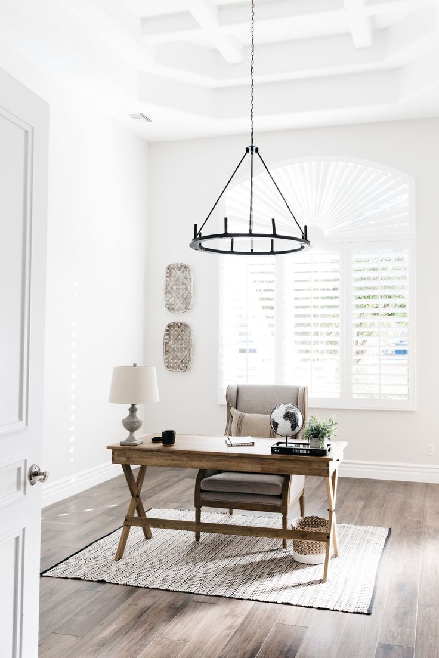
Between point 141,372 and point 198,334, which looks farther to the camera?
point 198,334

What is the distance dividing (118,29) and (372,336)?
139 inches

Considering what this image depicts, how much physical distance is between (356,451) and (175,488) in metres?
1.85

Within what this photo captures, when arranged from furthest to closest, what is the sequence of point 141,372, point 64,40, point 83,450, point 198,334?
point 198,334
point 83,450
point 64,40
point 141,372

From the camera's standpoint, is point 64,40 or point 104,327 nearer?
point 64,40

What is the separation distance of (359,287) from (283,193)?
1.28 meters

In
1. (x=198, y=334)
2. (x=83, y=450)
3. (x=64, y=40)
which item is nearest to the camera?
(x=64, y=40)

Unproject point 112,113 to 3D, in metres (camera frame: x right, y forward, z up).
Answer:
(-1.02, 5.83, 2.06)

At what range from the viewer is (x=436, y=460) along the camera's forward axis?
579 cm

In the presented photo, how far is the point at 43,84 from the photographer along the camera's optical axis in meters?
4.79

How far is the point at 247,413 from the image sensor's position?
4.48 m

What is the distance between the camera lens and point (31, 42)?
14.3 ft

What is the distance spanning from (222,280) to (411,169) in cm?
218

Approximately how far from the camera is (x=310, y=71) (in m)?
5.43

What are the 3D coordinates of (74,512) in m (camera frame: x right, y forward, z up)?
(-1.11, 4.68, -1.40)

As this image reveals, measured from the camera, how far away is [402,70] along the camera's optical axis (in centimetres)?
548

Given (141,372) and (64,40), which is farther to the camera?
(64,40)

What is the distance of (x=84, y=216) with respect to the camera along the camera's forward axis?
17.9 feet

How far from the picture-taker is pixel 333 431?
3510 mm

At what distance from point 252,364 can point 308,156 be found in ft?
7.26

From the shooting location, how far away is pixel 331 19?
4.84 m

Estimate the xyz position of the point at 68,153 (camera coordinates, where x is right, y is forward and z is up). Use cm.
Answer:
(-127, 516, 148)

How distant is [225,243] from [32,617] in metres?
4.94
